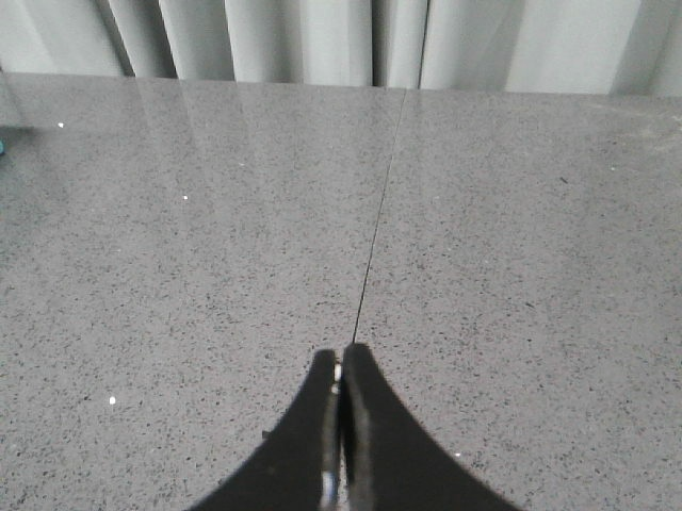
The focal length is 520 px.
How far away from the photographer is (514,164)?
0.531 meters

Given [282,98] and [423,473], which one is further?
[282,98]

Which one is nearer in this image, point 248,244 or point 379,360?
point 379,360

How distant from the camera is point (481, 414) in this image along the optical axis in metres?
0.324

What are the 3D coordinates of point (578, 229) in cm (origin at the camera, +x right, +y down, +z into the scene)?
(20.5, -1.2, 45.2)

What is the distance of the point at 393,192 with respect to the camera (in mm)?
506

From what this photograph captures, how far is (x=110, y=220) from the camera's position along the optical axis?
0.490 metres

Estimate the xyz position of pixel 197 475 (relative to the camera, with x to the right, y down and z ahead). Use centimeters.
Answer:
(-8.1, 13.3, 30.4)

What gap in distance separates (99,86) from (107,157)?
0.193 m

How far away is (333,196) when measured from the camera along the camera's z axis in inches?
19.86

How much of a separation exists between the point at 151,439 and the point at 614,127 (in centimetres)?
54.4

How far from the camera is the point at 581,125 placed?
583 mm

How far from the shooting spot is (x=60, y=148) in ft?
1.955

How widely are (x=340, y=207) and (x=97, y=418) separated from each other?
0.864ft

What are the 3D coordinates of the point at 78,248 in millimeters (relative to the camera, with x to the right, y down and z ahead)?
(-226, 5, 461)

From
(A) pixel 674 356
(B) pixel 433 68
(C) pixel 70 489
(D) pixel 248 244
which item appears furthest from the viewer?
(B) pixel 433 68

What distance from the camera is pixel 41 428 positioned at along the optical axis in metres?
0.331

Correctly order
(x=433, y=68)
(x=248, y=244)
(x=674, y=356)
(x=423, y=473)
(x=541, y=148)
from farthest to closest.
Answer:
(x=433, y=68) → (x=541, y=148) → (x=248, y=244) → (x=674, y=356) → (x=423, y=473)

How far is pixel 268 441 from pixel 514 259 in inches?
15.04

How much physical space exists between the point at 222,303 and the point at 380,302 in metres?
0.122

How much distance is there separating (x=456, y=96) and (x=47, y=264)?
0.483 meters

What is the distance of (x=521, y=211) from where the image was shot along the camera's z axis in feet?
1.557

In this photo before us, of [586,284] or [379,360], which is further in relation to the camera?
[586,284]
